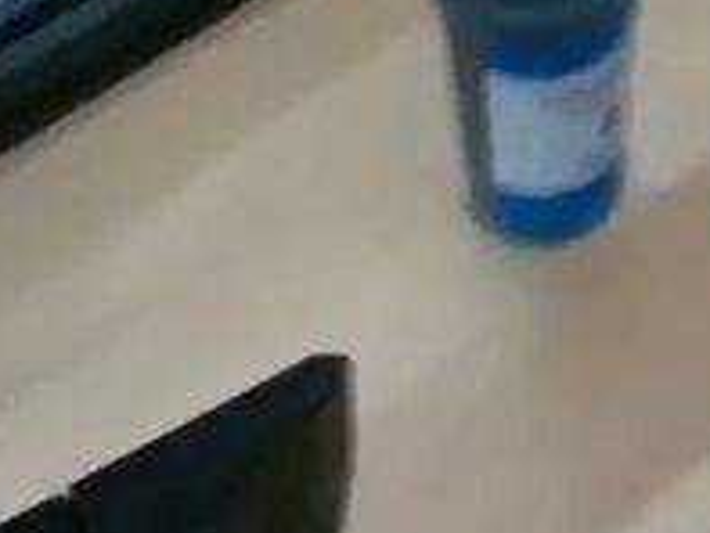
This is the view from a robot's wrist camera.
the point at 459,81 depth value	19.1 centimeters
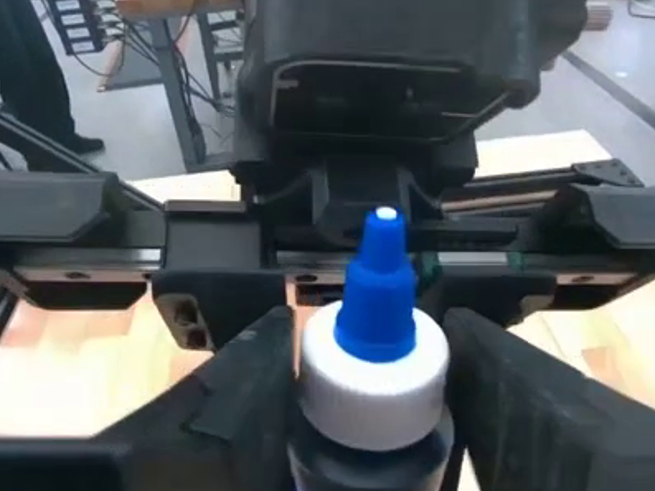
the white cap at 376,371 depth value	8.9 centimeters
